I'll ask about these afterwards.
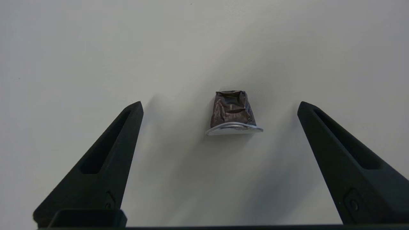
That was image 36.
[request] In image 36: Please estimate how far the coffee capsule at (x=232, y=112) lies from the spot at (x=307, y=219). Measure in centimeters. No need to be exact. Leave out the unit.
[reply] 10
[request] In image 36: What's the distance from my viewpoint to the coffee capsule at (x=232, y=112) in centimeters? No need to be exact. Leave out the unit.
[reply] 12
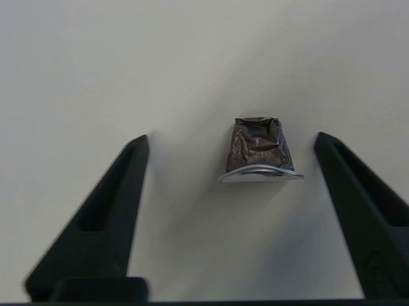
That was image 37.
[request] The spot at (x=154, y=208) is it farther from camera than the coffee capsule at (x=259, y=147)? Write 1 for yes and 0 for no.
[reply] 1
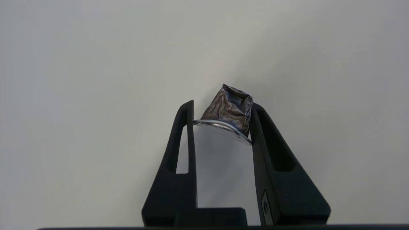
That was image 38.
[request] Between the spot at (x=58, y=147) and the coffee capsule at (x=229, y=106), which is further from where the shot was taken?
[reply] spot at (x=58, y=147)
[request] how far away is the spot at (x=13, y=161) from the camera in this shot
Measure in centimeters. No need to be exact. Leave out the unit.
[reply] 19
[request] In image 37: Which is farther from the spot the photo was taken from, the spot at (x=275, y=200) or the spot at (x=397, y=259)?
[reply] spot at (x=275, y=200)
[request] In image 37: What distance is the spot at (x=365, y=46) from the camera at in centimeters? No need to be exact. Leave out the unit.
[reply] 12
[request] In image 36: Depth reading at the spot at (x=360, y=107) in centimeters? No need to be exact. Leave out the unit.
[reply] 14
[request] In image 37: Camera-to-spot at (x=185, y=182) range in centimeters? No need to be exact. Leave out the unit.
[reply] 14
